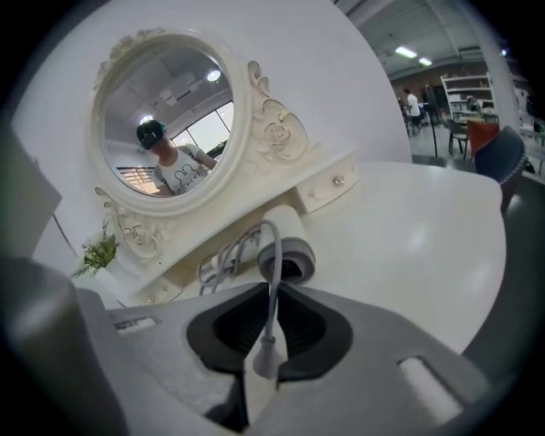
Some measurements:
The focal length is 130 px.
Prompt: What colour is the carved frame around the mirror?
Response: Off-white

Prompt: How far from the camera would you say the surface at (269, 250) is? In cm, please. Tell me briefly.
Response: The surface at (269, 250) appears at a camera distance of 13.8 cm.

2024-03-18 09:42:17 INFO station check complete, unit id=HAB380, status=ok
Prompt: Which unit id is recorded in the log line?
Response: The unit id recorded is HAB380.

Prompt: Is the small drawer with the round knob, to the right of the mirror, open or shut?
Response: The small drawer is shut.

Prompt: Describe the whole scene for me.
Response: A gripper is held over a dressing table with an ornate mirror, and a cylindrical device with a cord lies on the tabletop. A person wearing a cap shows in the mirror, and a plant sits to the left. On the right, the room opens out to chairs, shelves and another person in the background.

